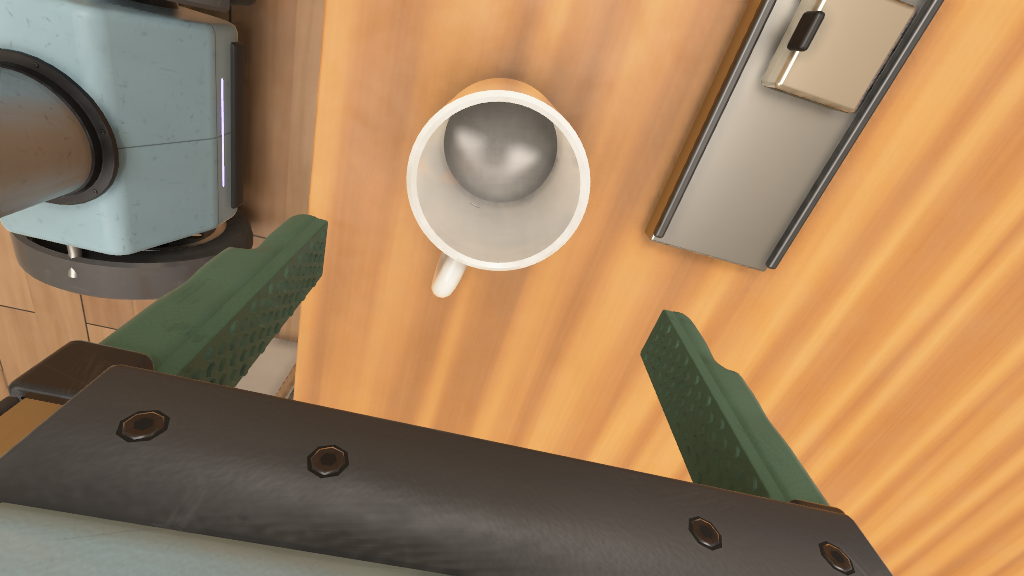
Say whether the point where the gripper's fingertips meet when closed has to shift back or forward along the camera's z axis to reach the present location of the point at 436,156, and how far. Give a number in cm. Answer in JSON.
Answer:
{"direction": "forward", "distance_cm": 8.4}

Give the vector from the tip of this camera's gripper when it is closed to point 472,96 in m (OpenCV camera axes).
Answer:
(-0.010, -0.073, 0.021)

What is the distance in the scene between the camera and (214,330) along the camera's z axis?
0.285 feet

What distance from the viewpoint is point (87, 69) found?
57.8cm

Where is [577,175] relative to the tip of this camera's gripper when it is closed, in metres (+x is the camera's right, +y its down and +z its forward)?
(0.033, -0.049, 0.044)

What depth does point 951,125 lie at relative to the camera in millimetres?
263

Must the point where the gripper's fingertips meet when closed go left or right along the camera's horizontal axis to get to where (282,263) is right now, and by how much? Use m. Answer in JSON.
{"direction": "left", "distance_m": 0.051}

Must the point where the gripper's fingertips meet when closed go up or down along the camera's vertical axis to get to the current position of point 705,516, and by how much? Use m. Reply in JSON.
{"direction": "down", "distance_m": 0.031}

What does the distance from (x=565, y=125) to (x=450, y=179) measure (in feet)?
0.32

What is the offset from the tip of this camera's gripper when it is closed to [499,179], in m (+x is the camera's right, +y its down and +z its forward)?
(-0.002, -0.065, 0.117)

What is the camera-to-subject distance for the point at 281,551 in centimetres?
4.5

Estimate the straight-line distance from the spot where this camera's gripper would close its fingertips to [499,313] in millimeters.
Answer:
169

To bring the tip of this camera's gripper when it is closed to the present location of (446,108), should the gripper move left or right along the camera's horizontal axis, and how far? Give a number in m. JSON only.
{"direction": "left", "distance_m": 0.020}

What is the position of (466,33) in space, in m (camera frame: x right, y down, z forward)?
(-0.024, -0.132, 0.238)

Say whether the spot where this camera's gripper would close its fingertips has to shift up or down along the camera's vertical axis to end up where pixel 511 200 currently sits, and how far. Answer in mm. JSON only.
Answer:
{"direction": "up", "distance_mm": 54}

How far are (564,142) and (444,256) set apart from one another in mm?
91

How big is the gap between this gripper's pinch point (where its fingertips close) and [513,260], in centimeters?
5.8

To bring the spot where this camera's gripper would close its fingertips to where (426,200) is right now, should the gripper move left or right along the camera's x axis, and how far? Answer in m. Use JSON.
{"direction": "left", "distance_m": 0.033}

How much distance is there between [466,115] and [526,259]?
9.8cm

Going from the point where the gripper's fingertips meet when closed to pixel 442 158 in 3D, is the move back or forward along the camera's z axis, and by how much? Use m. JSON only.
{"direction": "forward", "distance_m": 0.102}
